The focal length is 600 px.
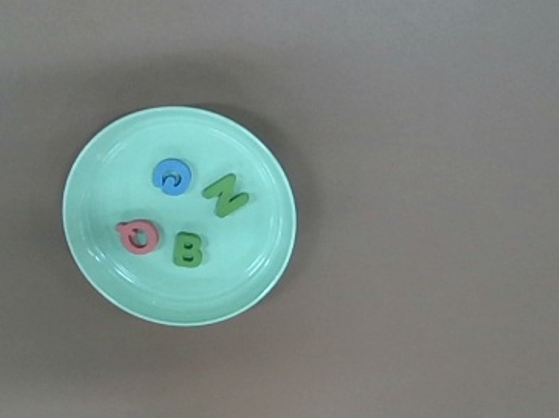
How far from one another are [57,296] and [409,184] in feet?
1.120

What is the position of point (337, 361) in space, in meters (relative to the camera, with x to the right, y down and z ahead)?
(0.057, 0.151, 0.581)

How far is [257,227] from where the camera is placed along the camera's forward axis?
0.534 meters

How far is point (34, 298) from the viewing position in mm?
561

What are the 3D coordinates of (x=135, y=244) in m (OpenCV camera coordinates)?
(-0.129, 0.032, 0.536)

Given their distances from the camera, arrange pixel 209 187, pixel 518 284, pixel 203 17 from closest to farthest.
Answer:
pixel 203 17 → pixel 209 187 → pixel 518 284

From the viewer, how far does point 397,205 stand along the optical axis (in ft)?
1.746

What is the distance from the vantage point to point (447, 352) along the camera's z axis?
57.7 cm

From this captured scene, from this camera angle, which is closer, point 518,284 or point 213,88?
point 213,88

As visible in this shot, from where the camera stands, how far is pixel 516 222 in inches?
21.09

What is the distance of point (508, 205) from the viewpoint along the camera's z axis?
20.89 inches

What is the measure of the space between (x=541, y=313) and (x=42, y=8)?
517 millimetres

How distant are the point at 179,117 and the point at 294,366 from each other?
26.4cm

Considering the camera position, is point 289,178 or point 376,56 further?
point 289,178

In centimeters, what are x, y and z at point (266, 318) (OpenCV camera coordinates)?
(-1.2, 10.5, 56.7)

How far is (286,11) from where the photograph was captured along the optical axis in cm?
48.3

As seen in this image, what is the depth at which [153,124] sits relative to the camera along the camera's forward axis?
0.501 metres

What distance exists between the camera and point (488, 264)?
548 millimetres

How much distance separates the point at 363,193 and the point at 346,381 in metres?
0.196

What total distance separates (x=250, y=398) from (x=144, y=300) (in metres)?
0.152

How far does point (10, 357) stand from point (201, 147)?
288mm

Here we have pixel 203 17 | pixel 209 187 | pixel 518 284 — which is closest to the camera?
pixel 203 17

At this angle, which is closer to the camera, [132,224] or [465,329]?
[132,224]
